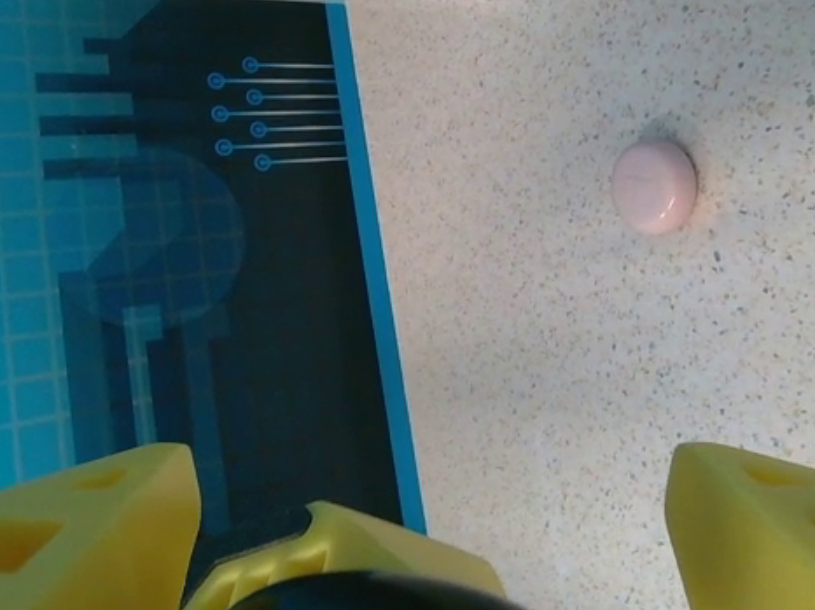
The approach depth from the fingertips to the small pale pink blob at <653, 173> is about 251 mm.
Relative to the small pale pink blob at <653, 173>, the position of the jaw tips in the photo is lower.
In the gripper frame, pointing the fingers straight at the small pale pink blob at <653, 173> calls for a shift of 114 mm to the right and 57 mm down.
